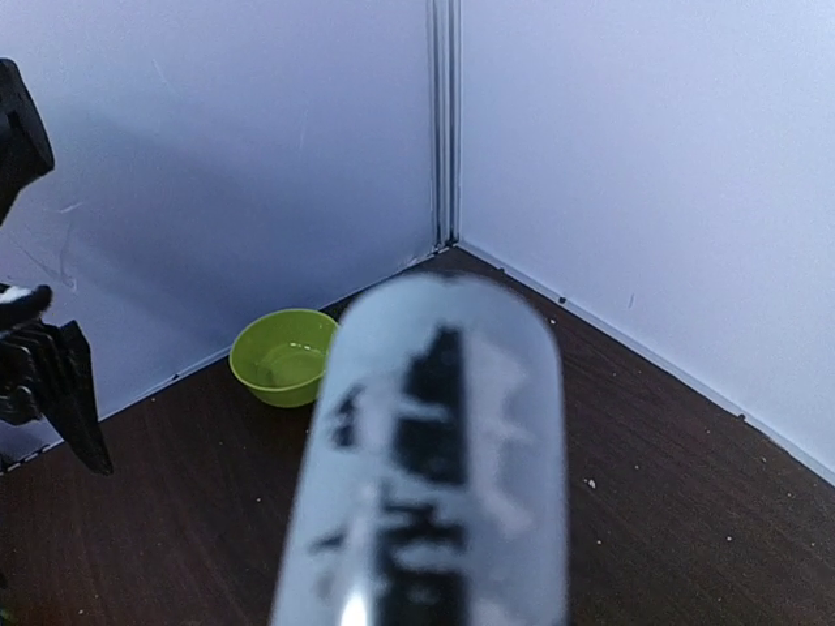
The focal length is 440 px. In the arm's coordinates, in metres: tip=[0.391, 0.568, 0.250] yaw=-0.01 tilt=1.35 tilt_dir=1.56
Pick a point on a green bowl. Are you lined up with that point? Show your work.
Green bowl: at (282, 355)
Where the gripper would land, going straight down: below the image
Gap right in the image ≈ -0.154 m
Gap up in the image ≈ 0.293 m
Image right, in the arm's axes = (cos(yaw), sin(yaw)) = (cos(-0.01), sin(-0.01)) = (1.000, -0.010)
Image up, in the arm's axes = (-sin(yaw), cos(yaw)) = (0.010, 1.000)
Move = gap right * image right + gap up * image up = -0.154 * (1.000, -0.010) + 0.293 * (0.010, 1.000) = (-0.151, 0.295) m
Target = tip + move = (0.391, 0.568) + (-0.151, 0.295) = (0.240, 0.863) m
Length of the move = sqrt((-0.151)^2 + 0.295^2) = 0.331 m
Lined up (within 0.02 m)? 0.331 >= 0.02, so no
